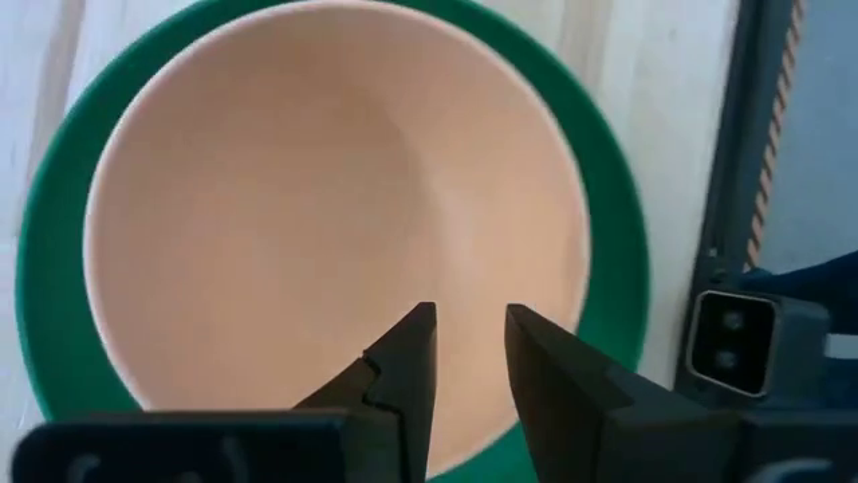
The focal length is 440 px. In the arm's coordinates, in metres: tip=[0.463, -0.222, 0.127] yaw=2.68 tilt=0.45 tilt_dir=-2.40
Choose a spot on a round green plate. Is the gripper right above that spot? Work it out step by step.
Round green plate: pixel (611, 269)
Where the gripper would land: (414, 298)
Gap right in the image ≈ 0.089 m
Gap up in the image ≈ 0.015 m
Image right, in the arm's axes = (cos(yaw), sin(yaw)) = (cos(2.68), sin(2.68)) = (-0.895, 0.445)
Image up, in the arm's axes = (-sin(yaw), cos(yaw)) = (-0.445, -0.895)
Move = gap right · image right + gap up · image up = 0.089 · (-0.895, 0.445) + 0.015 · (-0.445, -0.895) = (-0.086, 0.026) m
New position = tip + move = (0.463, -0.222) + (-0.086, 0.026) = (0.377, -0.196) m
Distance to move = √((-0.086)² + 0.026²) = 0.090 m
Lined up (within 0.02 m)? 0.090 ≥ 0.02, so no
